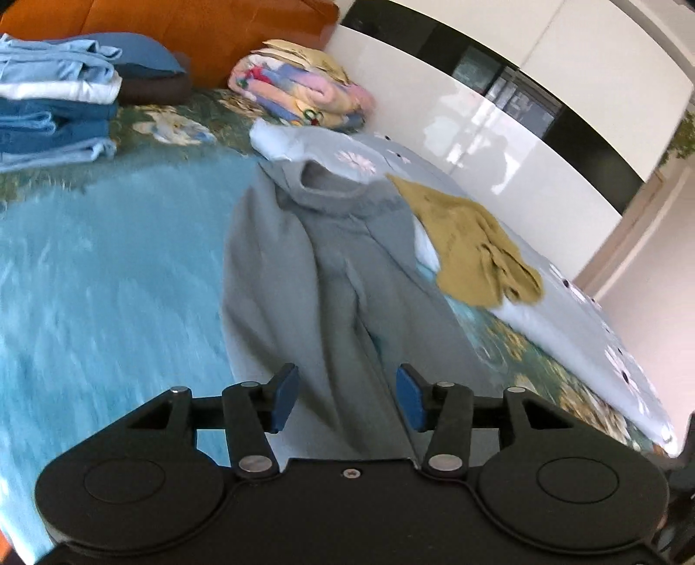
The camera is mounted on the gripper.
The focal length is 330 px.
point-to-point distance the surface at (491, 142)–the surface at (494, 270):
133 cm.
point-to-point distance the surface at (210, 91)–the surface at (517, 351):
117 cm.
point-to-point distance the surface at (412, 376)–the surface at (458, 129):
183 cm.
nearer item, the surface at (458, 129) vs the surface at (304, 187):
The surface at (304, 187).
distance camera to the surface at (494, 270):
61 cm.
